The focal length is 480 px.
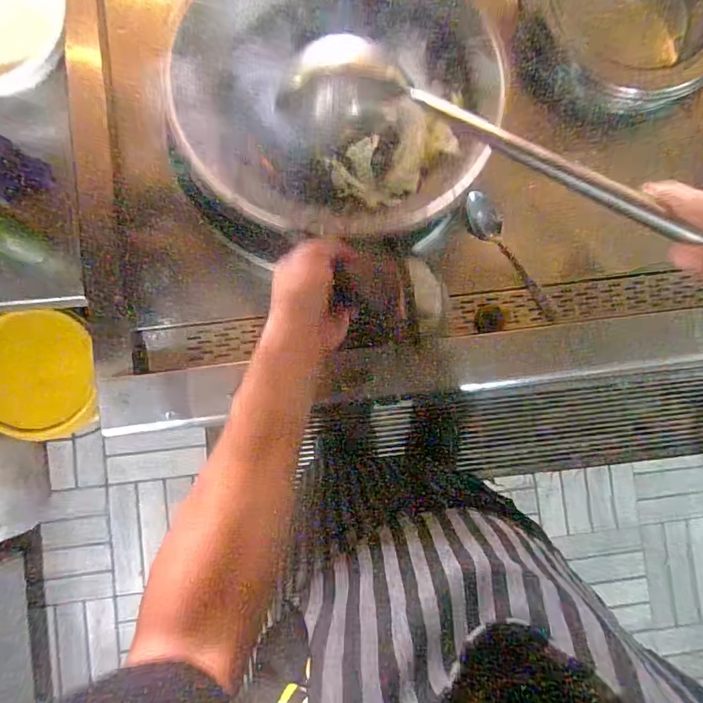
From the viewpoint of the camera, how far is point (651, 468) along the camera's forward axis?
4.389 feet

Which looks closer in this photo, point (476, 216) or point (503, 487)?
point (476, 216)

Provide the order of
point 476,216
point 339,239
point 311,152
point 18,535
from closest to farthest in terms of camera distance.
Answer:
1. point 339,239
2. point 311,152
3. point 476,216
4. point 18,535

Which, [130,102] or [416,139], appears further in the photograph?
[130,102]

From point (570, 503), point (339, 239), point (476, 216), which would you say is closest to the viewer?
point (339, 239)

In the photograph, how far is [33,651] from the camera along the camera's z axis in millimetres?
1272

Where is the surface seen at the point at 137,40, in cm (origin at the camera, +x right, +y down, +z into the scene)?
(-28.3, -41.6, 67.1)

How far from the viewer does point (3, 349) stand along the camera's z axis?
1057mm

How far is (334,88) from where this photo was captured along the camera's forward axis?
46.1 centimetres

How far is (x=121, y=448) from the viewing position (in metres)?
1.378

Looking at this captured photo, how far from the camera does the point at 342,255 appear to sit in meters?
0.454

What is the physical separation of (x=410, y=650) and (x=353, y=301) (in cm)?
29.4

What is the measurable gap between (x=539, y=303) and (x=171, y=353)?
0.480 metres

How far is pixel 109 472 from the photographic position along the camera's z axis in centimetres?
137.3

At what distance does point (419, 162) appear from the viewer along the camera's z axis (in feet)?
1.827

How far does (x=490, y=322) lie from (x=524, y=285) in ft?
0.215

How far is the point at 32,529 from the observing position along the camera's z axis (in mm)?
1257

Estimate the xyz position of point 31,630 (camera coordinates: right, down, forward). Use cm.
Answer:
(-82.3, 72.5, 126.9)

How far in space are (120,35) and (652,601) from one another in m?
1.801

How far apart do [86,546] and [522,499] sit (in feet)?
4.031

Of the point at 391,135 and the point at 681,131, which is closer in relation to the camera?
the point at 391,135

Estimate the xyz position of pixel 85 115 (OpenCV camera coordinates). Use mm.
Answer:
(-323, -288, 614)

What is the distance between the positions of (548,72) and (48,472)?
1.436 metres
